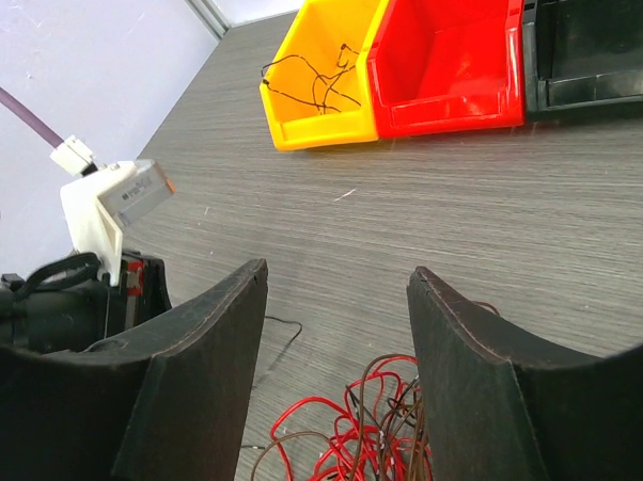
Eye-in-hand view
1. Guess how far the red bin at (x=444, y=59) is from the lens.
(a) 63 cm
(b) 42 cm
(c) 95 cm
(d) 28 cm
(b) 42 cm
2. Along the direction of approach, how far does the black bin at (x=601, y=28) lie ahead of the tips?
(a) 17 cm
(b) 26 cm
(c) 11 cm
(b) 26 cm
3. Forward distance along the approach axis, fingertips to the yellow bin at (x=314, y=89)?
(a) 33 cm
(b) 54 cm
(a) 33 cm
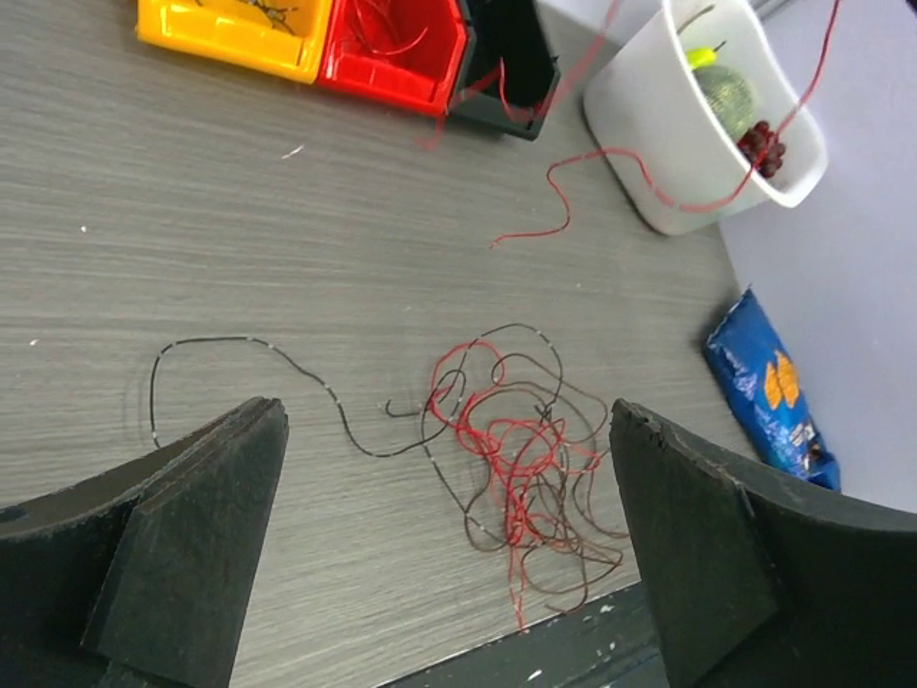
4. Guess how far the yellow bin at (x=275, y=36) is from the lens.
(a) 39 cm
(b) 221 cm
(c) 124 cm
(d) 70 cm
(a) 39 cm
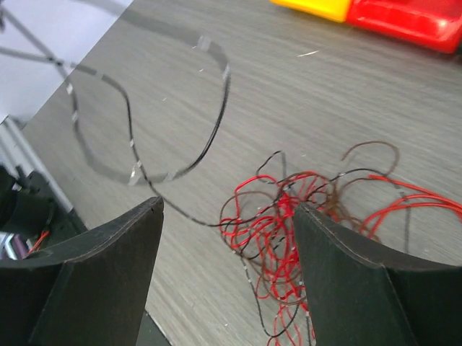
5. Guess how far the red bin at (x=427, y=23) is from the lens.
(a) 13 cm
(b) 28 cm
(b) 28 cm
